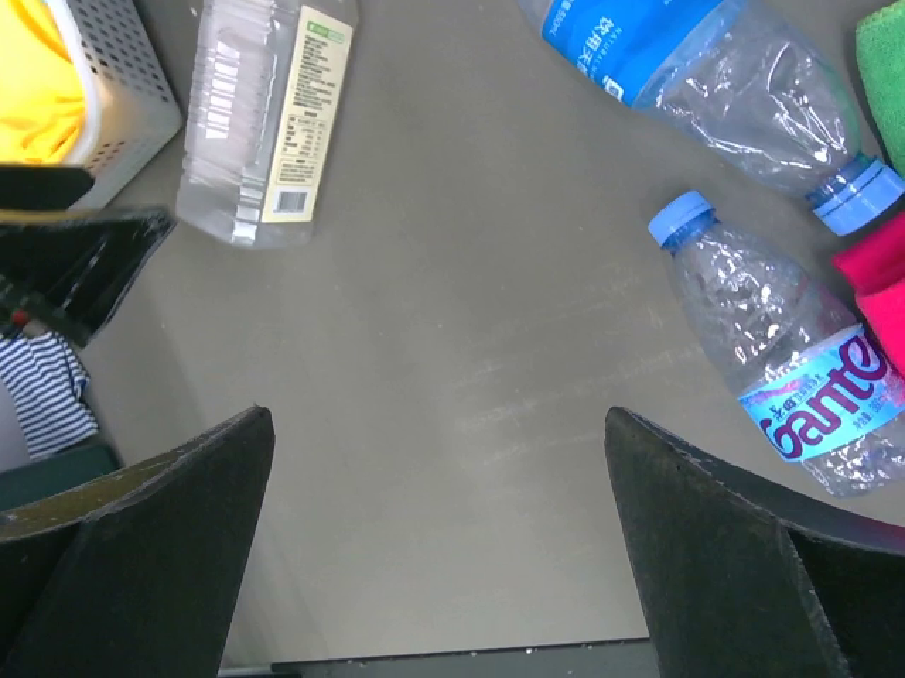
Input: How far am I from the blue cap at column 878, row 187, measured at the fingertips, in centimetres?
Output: 22.6cm
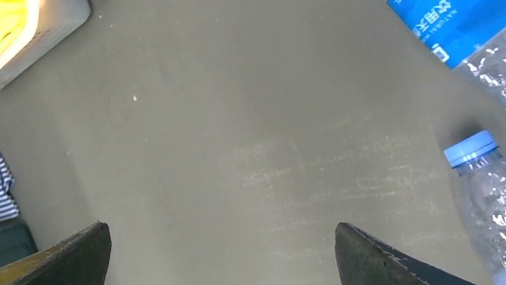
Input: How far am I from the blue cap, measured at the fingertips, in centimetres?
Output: 21.1cm
